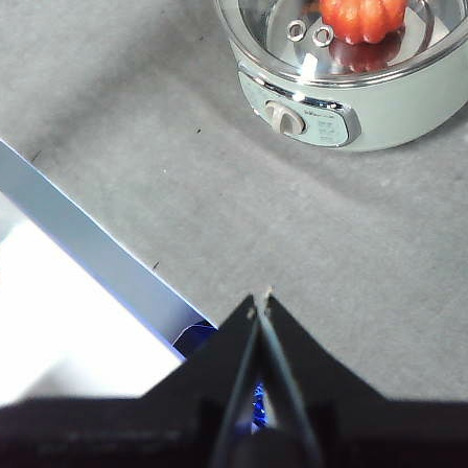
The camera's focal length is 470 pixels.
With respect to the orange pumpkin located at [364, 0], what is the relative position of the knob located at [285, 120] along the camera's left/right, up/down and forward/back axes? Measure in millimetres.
left 67 mm, down 103 mm and forward 2 mm

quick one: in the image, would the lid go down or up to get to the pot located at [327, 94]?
down

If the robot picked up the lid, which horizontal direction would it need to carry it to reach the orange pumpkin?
right

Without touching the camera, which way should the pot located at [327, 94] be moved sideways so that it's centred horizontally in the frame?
left

